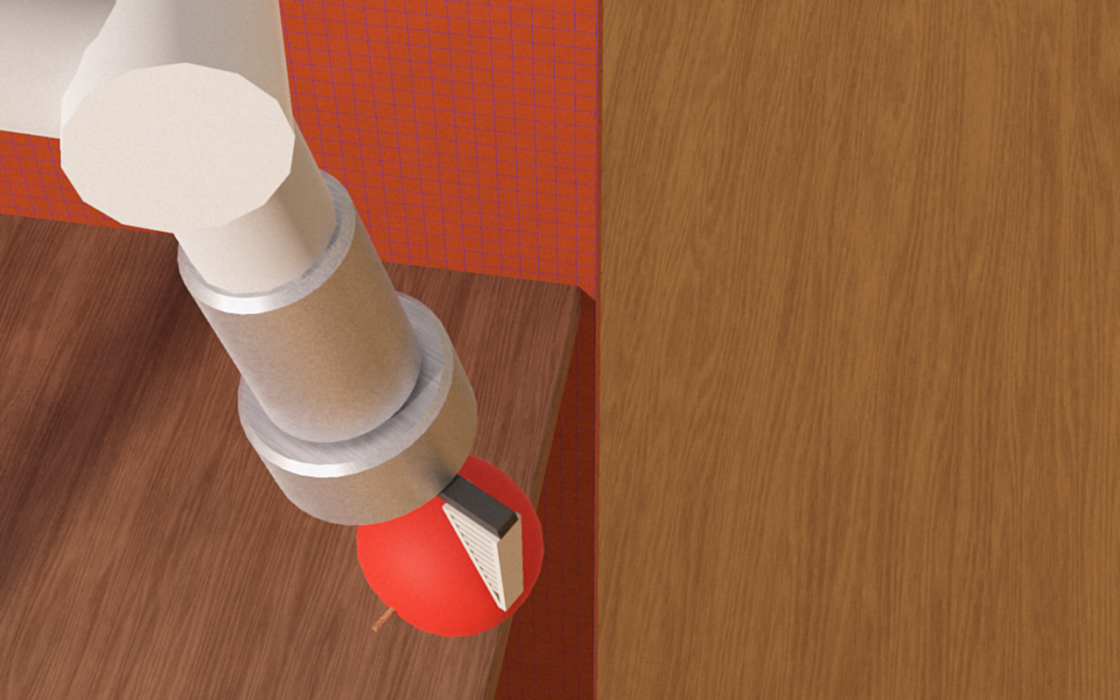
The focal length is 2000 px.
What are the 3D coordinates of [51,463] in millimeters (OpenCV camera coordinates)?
(-307, 68, 1207)

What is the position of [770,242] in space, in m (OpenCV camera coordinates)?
(0.238, -0.121, 2.254)

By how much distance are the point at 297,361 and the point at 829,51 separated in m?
1.963

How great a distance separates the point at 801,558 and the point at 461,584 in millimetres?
1316

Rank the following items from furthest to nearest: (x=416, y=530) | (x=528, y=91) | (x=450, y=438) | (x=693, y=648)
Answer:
(x=693, y=648) > (x=528, y=91) > (x=416, y=530) > (x=450, y=438)

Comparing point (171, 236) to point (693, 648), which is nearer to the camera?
point (171, 236)

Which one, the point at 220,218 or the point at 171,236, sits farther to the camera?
the point at 171,236

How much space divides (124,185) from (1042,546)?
162.0cm

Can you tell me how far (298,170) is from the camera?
0.536 metres

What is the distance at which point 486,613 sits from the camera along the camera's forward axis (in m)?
0.710

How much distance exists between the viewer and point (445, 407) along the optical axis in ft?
2.036

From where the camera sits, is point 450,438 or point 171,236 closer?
point 450,438

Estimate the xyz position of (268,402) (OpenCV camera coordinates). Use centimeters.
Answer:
(-8.8, 1.6, 60.4)

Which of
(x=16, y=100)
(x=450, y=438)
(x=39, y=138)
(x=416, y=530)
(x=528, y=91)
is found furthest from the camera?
(x=39, y=138)

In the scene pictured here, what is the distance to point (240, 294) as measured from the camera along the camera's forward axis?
55.6cm

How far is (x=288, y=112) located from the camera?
0.493 meters

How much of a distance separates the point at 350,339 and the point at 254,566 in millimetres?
605

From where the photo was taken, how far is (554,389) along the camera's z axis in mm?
1240

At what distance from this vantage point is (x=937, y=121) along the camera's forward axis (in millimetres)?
2378

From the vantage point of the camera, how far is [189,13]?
482 millimetres

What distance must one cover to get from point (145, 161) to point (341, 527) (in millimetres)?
701

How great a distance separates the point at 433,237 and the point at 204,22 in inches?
31.57

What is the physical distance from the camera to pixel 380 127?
3.989 feet
